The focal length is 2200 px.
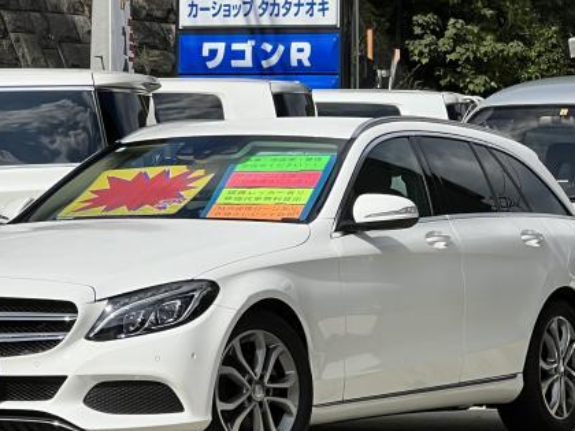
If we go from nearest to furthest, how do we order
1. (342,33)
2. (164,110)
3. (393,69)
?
(164,110)
(342,33)
(393,69)

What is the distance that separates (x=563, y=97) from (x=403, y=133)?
5.40m

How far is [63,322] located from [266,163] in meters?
1.69

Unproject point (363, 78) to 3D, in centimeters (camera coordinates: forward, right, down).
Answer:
(4381, 151, -273)

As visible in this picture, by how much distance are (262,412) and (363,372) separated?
2.44 ft

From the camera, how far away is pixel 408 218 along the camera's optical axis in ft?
32.3

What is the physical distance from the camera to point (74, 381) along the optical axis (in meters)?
8.71

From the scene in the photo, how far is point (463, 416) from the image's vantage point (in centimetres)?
1268

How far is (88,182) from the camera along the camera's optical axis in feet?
34.7

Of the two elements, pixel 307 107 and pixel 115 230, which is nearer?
pixel 115 230

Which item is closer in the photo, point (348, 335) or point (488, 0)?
point (348, 335)

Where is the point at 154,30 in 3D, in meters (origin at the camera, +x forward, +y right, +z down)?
(35.89, -2.18, -3.03)

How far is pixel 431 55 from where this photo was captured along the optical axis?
50.0m

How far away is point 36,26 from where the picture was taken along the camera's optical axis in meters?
32.1

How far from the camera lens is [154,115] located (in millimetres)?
14521

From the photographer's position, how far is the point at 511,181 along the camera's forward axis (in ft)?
37.7

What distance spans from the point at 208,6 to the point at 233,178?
15.5 metres

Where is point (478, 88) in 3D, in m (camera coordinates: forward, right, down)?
(49.39, 4.28, -2.86)

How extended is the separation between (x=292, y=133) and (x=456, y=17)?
40.8 m

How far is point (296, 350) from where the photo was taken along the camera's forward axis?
30.5 ft

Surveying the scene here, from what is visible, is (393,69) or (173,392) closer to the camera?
(173,392)

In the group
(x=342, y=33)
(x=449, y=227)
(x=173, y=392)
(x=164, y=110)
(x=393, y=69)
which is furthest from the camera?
(x=393, y=69)

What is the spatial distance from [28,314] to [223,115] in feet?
22.5
